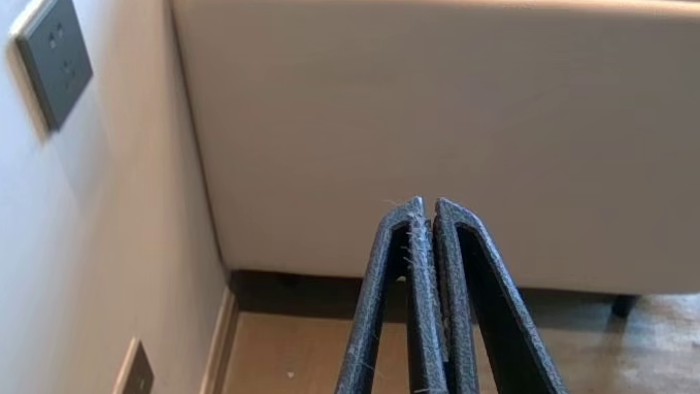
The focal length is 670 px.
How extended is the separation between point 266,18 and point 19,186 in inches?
16.42

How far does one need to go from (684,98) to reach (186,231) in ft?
2.243

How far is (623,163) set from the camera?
37.28 inches

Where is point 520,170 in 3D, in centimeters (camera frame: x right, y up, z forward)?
(24.3, 3.6, 96.8)

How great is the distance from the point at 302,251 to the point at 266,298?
0.763 feet

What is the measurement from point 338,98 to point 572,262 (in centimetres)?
48.4

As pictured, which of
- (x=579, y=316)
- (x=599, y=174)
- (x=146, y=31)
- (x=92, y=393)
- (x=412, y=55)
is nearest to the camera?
(x=92, y=393)

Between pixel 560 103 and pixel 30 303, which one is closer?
pixel 30 303

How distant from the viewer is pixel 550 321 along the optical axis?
4.171 ft

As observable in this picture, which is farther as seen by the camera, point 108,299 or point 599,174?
point 599,174

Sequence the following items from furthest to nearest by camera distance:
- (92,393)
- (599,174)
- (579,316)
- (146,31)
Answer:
(579,316)
(599,174)
(146,31)
(92,393)

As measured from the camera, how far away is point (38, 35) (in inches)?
19.80

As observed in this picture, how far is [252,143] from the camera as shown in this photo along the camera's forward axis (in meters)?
0.967

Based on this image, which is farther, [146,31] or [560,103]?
[560,103]

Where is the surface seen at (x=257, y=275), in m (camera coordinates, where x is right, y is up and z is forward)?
(-0.185, -0.159, 1.344)

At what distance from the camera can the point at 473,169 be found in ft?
3.194

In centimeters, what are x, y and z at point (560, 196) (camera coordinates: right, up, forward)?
(31.1, -0.1, 99.7)

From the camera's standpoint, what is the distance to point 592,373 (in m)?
1.183

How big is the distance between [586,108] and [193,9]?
1.672ft

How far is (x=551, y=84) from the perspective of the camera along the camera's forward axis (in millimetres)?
869

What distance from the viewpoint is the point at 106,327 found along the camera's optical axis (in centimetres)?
66.9

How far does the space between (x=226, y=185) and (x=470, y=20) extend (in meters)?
0.432

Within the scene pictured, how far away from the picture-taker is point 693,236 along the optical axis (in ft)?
3.391
